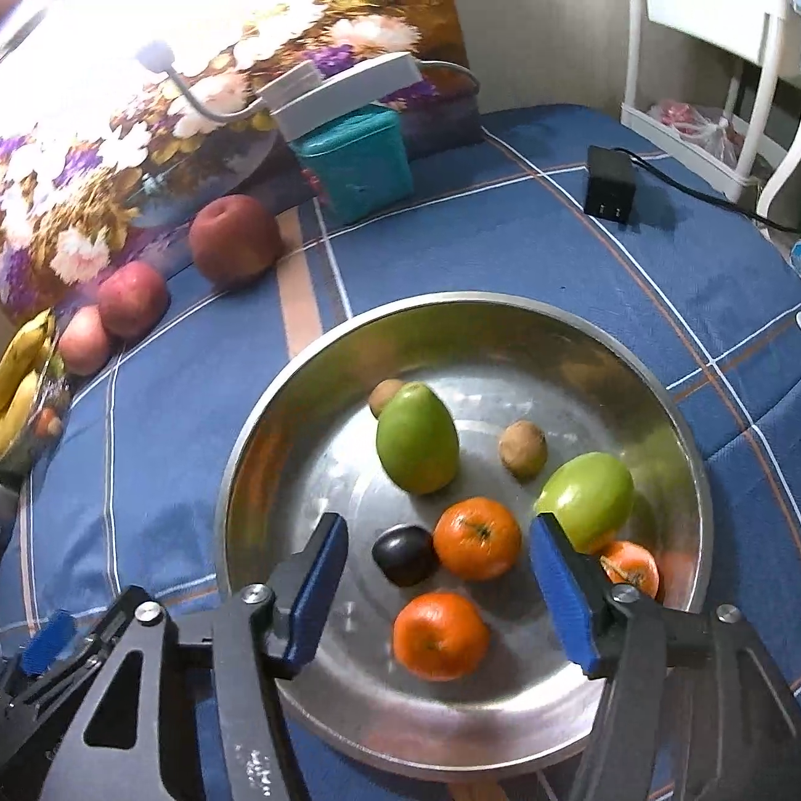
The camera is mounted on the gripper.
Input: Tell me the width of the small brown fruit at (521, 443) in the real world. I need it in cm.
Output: 2.5 centimetres
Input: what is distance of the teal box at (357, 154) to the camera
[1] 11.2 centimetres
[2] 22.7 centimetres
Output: 2
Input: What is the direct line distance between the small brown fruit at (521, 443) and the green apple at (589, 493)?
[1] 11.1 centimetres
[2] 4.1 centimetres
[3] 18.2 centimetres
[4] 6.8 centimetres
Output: 2
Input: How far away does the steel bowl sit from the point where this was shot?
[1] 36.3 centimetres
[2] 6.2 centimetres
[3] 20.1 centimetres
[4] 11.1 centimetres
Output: 3
